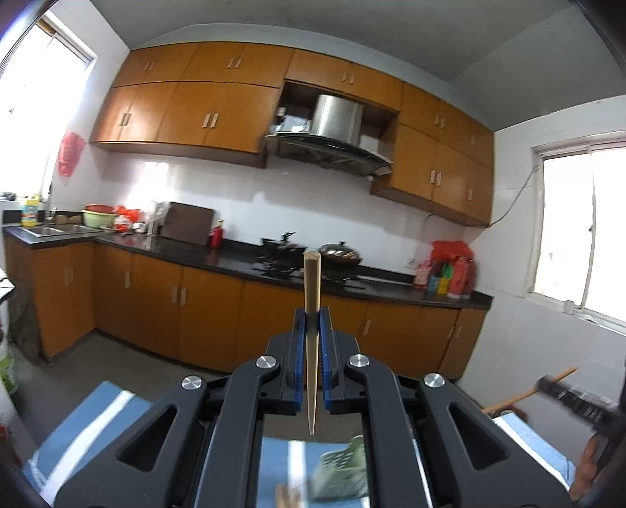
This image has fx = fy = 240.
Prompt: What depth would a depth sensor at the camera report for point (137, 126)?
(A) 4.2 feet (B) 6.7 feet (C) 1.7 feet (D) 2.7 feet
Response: A

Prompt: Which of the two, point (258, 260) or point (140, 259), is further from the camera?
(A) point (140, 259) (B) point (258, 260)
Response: B

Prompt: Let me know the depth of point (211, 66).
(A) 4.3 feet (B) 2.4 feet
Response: A

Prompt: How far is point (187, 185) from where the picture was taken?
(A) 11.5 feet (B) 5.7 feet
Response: B

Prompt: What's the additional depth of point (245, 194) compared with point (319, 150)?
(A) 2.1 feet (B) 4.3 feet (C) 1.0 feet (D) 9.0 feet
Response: C

